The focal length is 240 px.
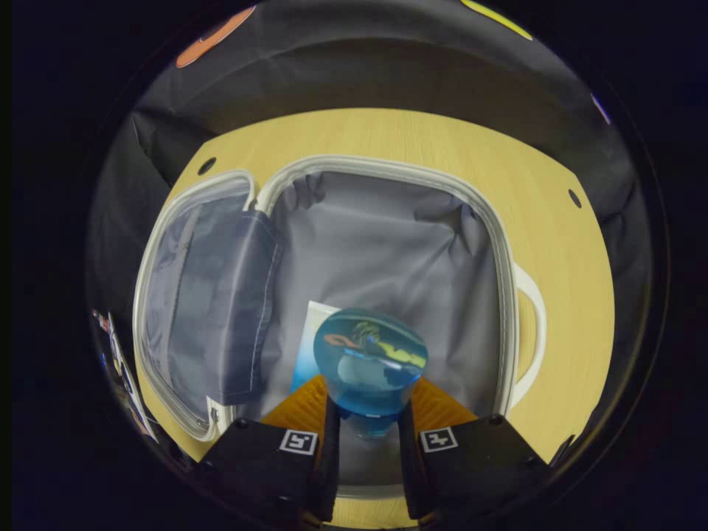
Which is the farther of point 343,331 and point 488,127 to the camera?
point 488,127

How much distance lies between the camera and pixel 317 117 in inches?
16.23

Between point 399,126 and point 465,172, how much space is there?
0.170 meters

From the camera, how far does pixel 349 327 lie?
0.271ft

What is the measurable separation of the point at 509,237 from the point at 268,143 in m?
0.442

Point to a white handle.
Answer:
(541, 335)

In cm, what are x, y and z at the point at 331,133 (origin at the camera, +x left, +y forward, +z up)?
(4.3, 38.6, 28.0)

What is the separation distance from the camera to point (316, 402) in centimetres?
9.6

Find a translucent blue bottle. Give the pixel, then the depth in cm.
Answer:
(369,365), 7.4 cm

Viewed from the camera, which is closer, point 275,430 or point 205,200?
point 275,430

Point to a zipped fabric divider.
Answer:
(211,295)

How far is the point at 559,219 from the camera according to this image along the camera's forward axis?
1.016 feet

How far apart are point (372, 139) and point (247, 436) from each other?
456 mm

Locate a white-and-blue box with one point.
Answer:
[308,346]

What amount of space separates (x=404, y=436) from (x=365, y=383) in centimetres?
3.3

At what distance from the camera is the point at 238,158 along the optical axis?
14.44 inches

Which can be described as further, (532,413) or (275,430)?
(532,413)

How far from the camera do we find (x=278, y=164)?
0.353m

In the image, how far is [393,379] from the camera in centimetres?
7.3

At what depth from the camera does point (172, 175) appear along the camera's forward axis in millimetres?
408

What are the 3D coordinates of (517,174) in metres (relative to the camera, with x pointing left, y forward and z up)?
(-0.300, 0.349, 0.204)
